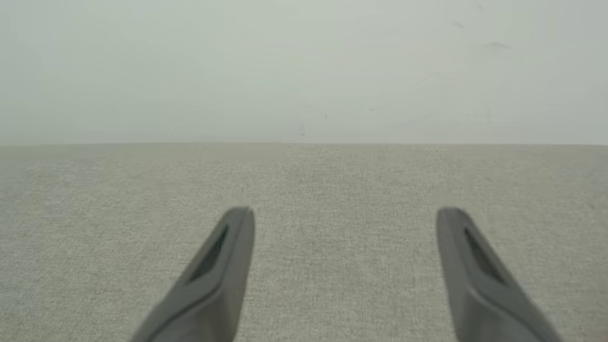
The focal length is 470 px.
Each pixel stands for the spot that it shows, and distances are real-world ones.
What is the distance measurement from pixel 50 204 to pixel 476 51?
0.537 m

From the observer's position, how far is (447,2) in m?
0.596

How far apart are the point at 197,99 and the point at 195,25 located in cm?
10.9

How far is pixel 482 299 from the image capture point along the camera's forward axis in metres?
0.076

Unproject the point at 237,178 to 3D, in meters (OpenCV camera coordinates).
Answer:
(-0.065, 0.007, 0.466)

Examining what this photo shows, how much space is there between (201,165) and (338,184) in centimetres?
15.2

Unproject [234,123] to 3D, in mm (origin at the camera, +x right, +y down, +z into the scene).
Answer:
(-105, -74, 727)

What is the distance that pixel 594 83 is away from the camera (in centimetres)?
60.8

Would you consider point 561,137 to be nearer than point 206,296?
No

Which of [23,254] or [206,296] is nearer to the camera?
[206,296]

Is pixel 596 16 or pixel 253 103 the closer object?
pixel 596 16

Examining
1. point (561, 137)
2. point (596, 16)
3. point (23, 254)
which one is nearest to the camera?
point (23, 254)

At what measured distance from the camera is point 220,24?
66.0cm

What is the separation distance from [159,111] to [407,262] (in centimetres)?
52.8

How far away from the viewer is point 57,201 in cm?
45.1

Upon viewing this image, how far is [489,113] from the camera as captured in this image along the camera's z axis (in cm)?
65.4

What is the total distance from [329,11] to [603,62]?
1.235 feet

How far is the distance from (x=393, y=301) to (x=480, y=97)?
44.0cm

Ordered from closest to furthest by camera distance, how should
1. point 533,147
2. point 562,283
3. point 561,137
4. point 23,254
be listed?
point 562,283 < point 23,254 < point 533,147 < point 561,137

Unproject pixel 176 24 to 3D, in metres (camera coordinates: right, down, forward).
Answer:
(-0.177, -0.206, 0.670)

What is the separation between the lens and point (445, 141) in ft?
2.248

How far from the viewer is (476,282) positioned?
0.079 m

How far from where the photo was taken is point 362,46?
642 millimetres
